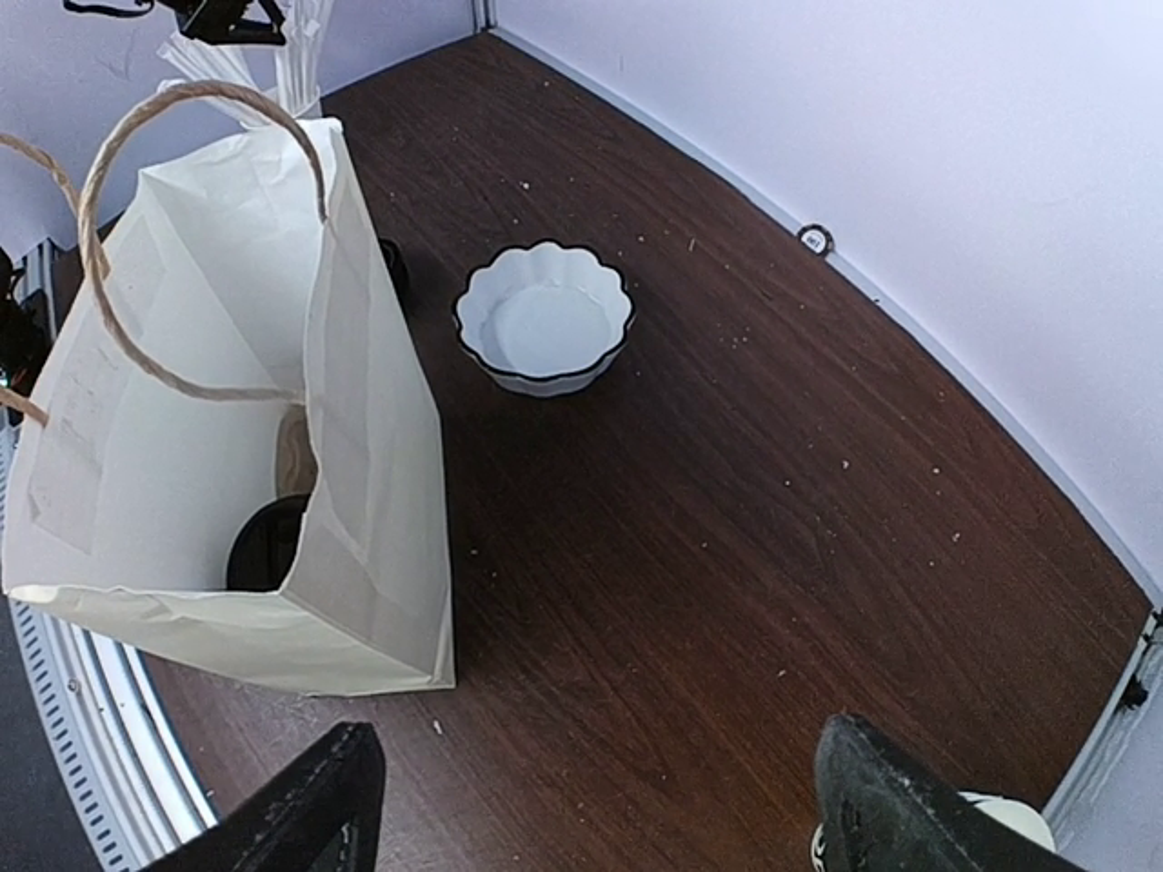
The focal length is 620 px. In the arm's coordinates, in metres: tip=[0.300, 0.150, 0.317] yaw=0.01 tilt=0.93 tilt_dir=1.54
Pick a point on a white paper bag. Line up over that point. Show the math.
White paper bag: at (244, 291)
Where the gripper would land: (578, 753)
Error right in the image ≈ -0.193 m
Error up in the image ≈ 0.225 m
Image right, in the arm's axes = (cos(yaw), sin(yaw)) = (cos(0.01), sin(0.01)) = (1.000, 0.010)
Image up, in the arm's axes = (-sin(yaw), cos(yaw)) = (-0.010, 1.000)
Move = error right × image right + error up × image up = -0.193 × (1.000, 0.010) + 0.225 × (-0.010, 1.000) = (-0.195, 0.223) m
Target = tip + move = (0.300, 0.150) + (-0.195, 0.223) = (0.105, 0.373) m
Length of the move = √((-0.195)² + 0.223²) = 0.296 m
Lined up before moving (within 0.02 m)? 0.296 ≥ 0.02, so no
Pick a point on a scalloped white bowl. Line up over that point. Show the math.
Scalloped white bowl: at (542, 313)
Where the gripper would land: (578, 753)
Error right in the image ≈ -0.030 m
Error up in the image ≈ 0.339 m
Image right, in the arm's axes = (cos(yaw), sin(yaw)) = (cos(0.01), sin(0.01)) = (1.000, 0.010)
Image up, in the arm's axes = (-sin(yaw), cos(yaw)) = (-0.010, 1.000)
Move = error right × image right + error up × image up = -0.030 × (1.000, 0.010) + 0.339 × (-0.010, 1.000) = (-0.033, 0.339) m
Target = tip + move = (0.300, 0.150) + (-0.033, 0.339) = (0.267, 0.489) m
Length of the move = √((-0.033)² + 0.339²) = 0.341 m
Lined up before moving (within 0.02 m)? 0.341 ≥ 0.02, so no
